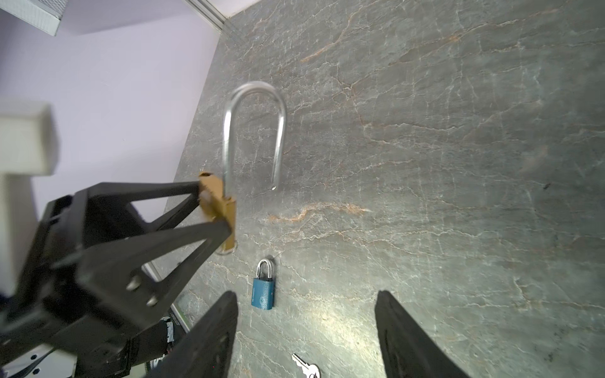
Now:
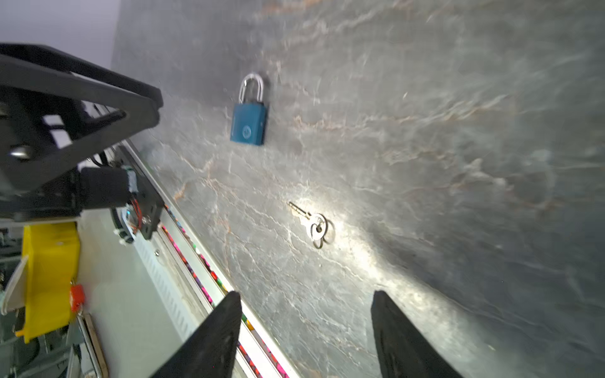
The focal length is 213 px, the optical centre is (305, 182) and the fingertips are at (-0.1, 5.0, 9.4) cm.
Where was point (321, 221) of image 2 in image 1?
[316, 371]
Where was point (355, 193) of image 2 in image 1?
[334, 348]
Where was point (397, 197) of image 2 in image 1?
[357, 351]
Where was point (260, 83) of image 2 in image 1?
[269, 265]
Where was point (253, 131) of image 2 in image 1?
[266, 299]
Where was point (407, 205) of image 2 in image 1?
[364, 358]
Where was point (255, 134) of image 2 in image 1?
[267, 301]
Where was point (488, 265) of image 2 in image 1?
out of view
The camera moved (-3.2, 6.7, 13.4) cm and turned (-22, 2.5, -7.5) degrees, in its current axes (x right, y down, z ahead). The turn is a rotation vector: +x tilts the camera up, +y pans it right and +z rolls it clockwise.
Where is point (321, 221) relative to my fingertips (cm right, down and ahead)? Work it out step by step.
Same point in image 1: (316, 371)
Lens distortion: small, but non-square pixels can throw off triangulation
Depth: about 16.9 cm
Right of the camera = (x - centre x) * depth / focal length = (321 - 305) * 16.9 / 213 = 1.3 cm
Down from the camera = (y - centre y) * depth / focal length = (221 - 182) * 16.9 / 213 = 3.1 cm
From the fingertips = (right, down, depth) - fingertips = (1.3, 3.1, 16.9) - (-0.1, 5.0, 9.4) = (1.4, -1.9, 7.5) cm
If I closed now, would that point be between the fingertips? no
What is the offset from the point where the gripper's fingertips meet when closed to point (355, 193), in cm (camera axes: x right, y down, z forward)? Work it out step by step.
Same point in image 1: (334, 348)
Lens distortion: small, but non-square pixels can throw off triangulation
Depth: about 15.3 cm
Right of the camera = (x - centre x) * depth / focal length = (355 - 305) * 15.3 / 213 = 3.6 cm
Down from the camera = (y - centre y) * depth / focal length = (193 - 182) * 15.3 / 213 = 0.8 cm
From the fingertips = (right, down, depth) - fingertips = (3.6, 0.8, 15.3) - (-0.1, 5.0, 9.4) = (3.7, -4.2, 5.9) cm
If I closed now, would that point be between the fingertips? no
